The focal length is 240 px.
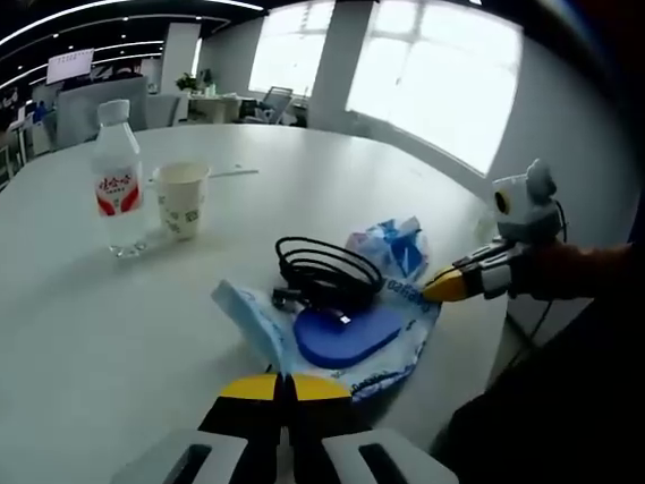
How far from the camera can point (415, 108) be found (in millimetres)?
2095

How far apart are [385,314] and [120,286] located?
27.2 cm

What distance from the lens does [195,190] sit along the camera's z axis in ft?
0.770

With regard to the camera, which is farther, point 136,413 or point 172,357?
point 172,357

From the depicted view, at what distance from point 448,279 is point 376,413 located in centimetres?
13.9

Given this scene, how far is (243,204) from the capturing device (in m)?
0.361

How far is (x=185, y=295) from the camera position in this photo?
208 millimetres

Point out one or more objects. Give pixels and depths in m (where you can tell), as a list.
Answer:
- white counter [45, 348]
- clear water bottle [117, 188]
- paper cup [181, 196]: 0.230 m

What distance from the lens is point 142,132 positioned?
2.182 feet

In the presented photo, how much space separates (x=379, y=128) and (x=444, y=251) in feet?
7.801

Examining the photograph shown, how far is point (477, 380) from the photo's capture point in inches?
8.07

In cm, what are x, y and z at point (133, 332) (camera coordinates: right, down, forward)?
(-17.2, 8.1, 15.7)

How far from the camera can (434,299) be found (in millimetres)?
221

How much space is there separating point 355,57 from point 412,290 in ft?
9.987

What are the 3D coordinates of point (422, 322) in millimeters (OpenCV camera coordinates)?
(92, 71, 196)

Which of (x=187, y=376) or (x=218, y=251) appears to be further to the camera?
(x=218, y=251)

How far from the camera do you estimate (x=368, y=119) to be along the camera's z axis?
2.454 meters

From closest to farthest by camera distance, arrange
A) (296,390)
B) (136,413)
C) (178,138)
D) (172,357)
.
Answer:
(296,390) < (136,413) < (172,357) < (178,138)
